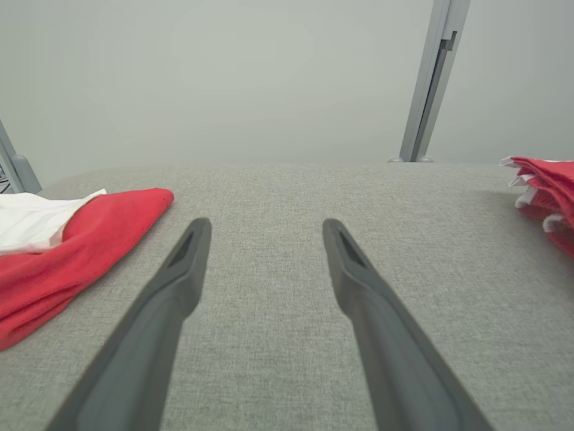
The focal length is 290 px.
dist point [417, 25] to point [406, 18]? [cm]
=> That's roughly 2.6cm.
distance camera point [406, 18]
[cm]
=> I'd say 53.2cm.
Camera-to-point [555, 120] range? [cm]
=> Somewhere near 63.3cm.
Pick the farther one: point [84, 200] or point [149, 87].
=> Point [149, 87] is more distant.
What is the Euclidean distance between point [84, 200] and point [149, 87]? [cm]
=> It comes to 44.8cm.
